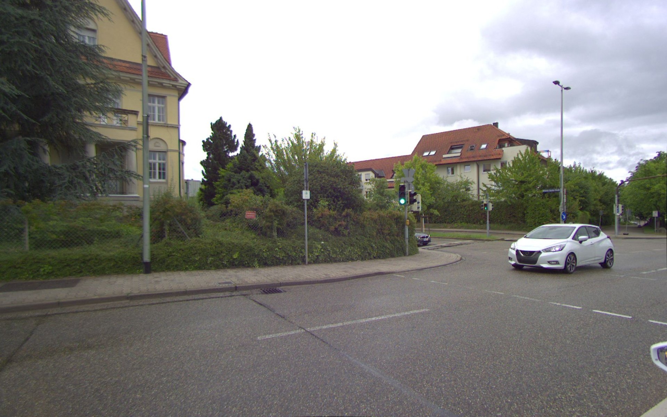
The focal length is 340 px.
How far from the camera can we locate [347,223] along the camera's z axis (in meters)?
13.1

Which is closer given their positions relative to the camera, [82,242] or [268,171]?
[82,242]

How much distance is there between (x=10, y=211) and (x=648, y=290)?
54.7ft

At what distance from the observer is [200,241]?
9.06 meters

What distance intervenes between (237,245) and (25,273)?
14.7 ft

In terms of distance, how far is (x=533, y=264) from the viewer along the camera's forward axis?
11.2 m

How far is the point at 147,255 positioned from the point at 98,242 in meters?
1.63

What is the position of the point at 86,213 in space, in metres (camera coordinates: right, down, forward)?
(-6.73, 0.07, 9.22)

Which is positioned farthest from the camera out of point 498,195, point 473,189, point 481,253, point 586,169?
point 586,169

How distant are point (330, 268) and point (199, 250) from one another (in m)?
3.51

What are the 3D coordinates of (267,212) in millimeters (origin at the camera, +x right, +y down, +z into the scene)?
(-1997, 33, 9976)

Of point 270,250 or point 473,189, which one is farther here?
point 473,189

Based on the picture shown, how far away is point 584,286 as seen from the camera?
770 centimetres

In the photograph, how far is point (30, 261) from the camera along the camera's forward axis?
7308 mm

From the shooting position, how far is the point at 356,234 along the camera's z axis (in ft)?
40.8

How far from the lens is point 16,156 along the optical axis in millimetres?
10006

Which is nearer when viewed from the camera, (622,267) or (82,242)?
(82,242)

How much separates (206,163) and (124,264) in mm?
15265

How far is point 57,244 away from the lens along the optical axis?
8.80 meters

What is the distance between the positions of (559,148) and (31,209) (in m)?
27.2

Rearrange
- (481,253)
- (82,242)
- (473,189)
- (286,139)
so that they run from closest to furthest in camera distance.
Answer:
(82,242)
(481,253)
(286,139)
(473,189)

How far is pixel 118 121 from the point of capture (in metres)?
19.8

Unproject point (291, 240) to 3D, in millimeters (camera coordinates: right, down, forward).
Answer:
(-1371, 883, 10601)
